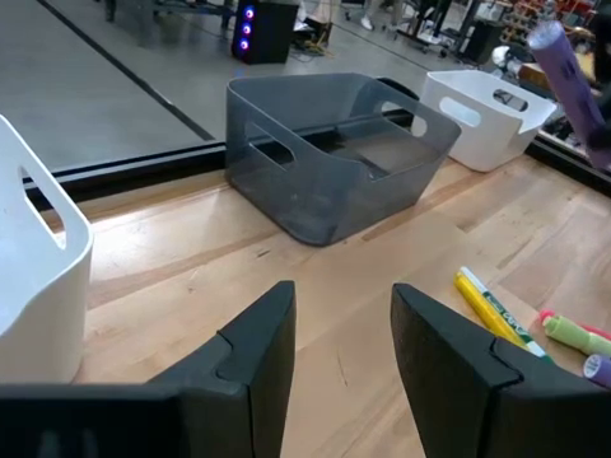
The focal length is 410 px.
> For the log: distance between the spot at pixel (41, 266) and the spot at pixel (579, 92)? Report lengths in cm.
approx 33.2 centimetres
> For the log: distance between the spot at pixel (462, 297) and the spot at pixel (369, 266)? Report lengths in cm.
approx 7.7 centimetres
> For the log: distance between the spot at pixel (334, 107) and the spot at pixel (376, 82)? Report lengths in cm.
approx 5.2 centimetres
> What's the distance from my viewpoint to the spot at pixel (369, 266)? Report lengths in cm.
About 32.5 centimetres.
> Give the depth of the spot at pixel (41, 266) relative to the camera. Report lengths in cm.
I'd estimate 22.5 centimetres.
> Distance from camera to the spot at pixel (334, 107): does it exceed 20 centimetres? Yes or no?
Yes
